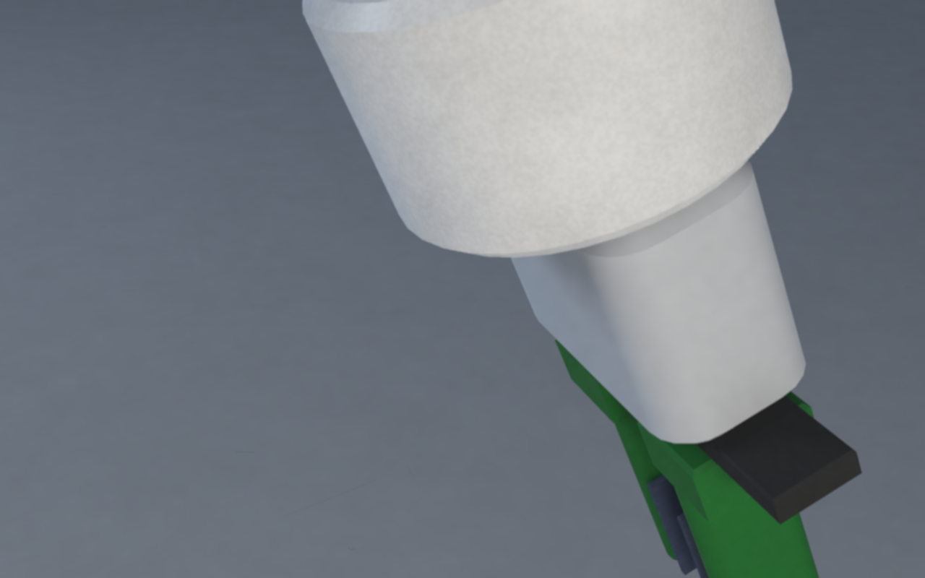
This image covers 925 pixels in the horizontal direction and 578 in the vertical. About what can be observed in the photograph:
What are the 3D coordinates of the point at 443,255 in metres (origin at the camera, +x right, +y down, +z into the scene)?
(-0.020, -0.035, 1.204)

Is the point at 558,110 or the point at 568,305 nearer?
the point at 558,110

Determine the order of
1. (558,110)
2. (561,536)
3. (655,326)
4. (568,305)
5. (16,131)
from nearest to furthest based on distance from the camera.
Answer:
(558,110)
(655,326)
(568,305)
(561,536)
(16,131)

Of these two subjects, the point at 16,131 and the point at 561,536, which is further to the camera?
the point at 16,131

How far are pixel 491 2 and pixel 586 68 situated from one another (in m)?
0.016

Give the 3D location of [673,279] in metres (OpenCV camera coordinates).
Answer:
(0.033, -0.002, 0.179)

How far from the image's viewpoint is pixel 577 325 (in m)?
0.212

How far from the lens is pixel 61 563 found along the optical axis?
2.302ft

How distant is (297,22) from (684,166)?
2.488m

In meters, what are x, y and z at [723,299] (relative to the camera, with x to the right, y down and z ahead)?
(0.042, 0.002, 0.185)

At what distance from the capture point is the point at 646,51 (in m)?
0.158

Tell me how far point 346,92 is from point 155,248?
1.078 metres

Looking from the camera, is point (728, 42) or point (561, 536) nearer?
point (728, 42)

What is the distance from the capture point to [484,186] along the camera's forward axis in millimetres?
171

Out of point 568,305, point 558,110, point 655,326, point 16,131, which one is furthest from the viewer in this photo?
point 16,131

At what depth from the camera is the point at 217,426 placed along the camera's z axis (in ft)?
2.825

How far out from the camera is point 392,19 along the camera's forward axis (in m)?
0.159

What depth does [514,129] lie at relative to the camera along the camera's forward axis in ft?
0.534

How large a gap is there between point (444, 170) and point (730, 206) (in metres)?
0.045

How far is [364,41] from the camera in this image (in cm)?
16.4

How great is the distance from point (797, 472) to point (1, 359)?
0.892 m

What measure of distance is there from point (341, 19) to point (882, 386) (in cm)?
85.6

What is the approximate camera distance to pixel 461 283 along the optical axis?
113.1cm
